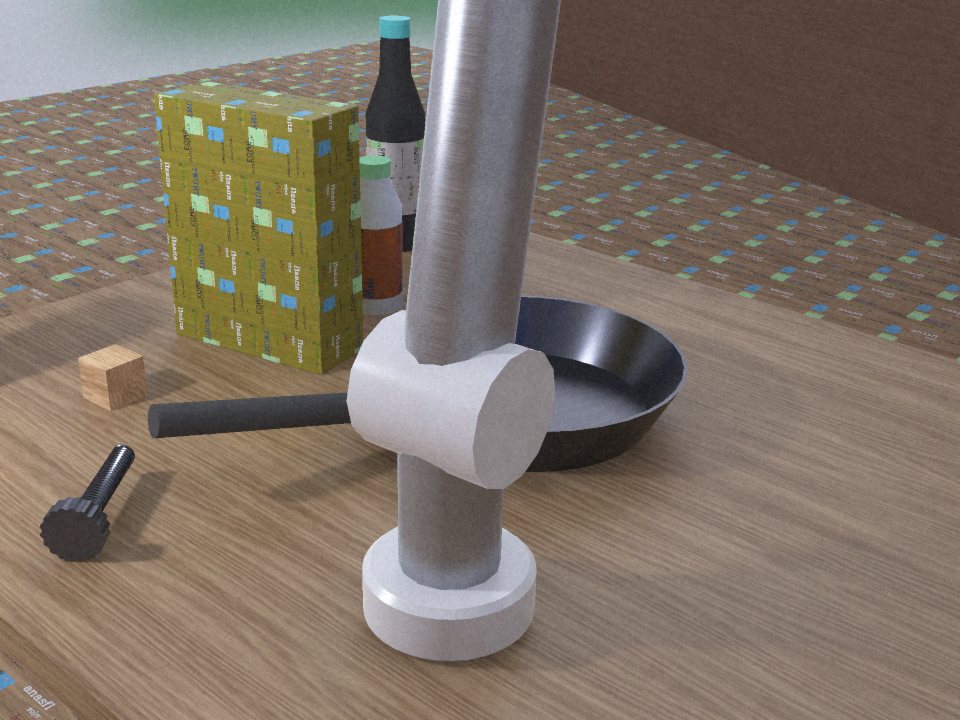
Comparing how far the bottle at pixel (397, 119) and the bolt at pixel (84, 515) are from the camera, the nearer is the bolt.
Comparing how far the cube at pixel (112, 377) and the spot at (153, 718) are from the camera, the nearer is the spot at (153, 718).
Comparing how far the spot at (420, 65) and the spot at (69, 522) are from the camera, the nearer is the spot at (69, 522).
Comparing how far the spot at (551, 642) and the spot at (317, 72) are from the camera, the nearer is the spot at (551, 642).
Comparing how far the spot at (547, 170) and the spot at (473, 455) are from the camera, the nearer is the spot at (473, 455).
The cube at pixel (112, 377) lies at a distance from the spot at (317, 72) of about 5.58 meters.
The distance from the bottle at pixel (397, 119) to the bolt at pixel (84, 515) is 0.59 meters.
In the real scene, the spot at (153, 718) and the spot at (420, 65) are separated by 6.13 meters, point to point.
